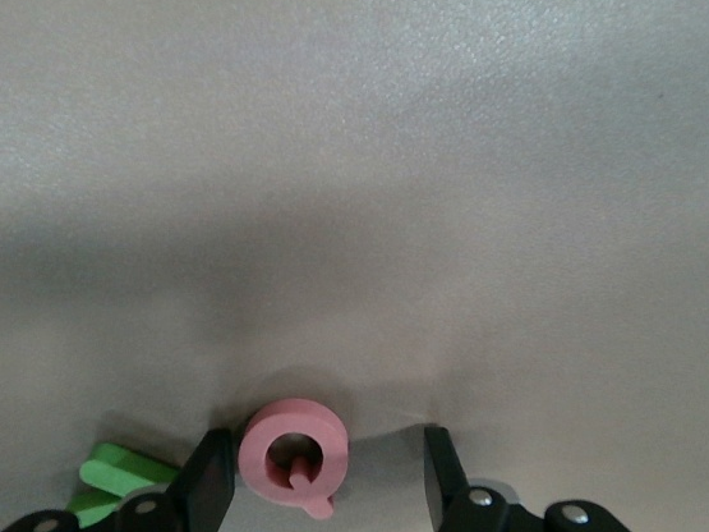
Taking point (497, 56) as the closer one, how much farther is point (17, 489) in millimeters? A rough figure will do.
around 24 mm
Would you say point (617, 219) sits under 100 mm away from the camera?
no
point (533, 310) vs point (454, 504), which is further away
point (533, 310)
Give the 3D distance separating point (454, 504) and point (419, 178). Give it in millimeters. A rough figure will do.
around 81 mm
